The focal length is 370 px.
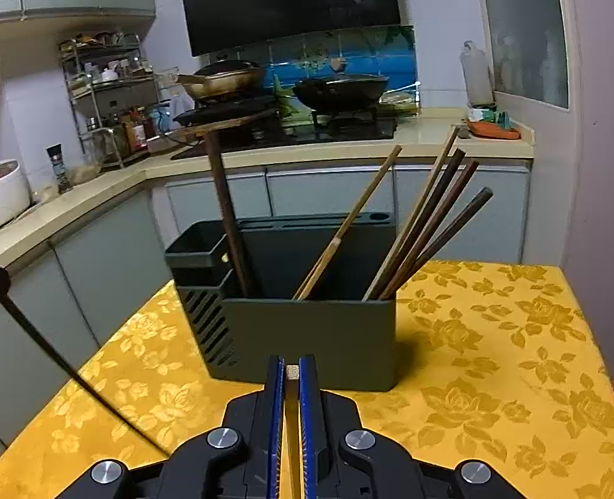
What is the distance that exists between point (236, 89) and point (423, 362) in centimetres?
111.7

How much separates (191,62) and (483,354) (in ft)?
5.436

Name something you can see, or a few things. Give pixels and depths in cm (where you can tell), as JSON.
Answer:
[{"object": "dark green utensil holder", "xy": [313, 340], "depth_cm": 33.7}, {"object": "light bamboo chopstick", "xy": [298, 484]}, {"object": "yellow-clothed table", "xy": [505, 364], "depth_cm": 35.1}]

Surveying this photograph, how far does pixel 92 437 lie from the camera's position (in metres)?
0.320

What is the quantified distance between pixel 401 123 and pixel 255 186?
58.0 cm

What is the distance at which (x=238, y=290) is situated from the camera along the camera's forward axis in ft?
1.180

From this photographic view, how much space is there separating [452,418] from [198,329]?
269mm

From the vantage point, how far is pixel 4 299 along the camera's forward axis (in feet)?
0.500

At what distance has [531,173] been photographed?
853 millimetres

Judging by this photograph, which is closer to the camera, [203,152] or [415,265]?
[415,265]

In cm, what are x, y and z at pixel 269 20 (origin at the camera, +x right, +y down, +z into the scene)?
(-13.3, -88.8, 122.6)

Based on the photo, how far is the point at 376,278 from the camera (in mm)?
329

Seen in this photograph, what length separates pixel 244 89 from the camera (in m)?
1.213

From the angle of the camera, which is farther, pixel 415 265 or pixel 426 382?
pixel 426 382

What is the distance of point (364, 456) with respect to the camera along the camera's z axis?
2.78 inches

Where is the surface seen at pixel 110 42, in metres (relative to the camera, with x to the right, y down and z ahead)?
(-0.825, -0.913, 1.254)

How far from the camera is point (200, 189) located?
113.9cm

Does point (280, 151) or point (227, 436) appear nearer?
point (227, 436)
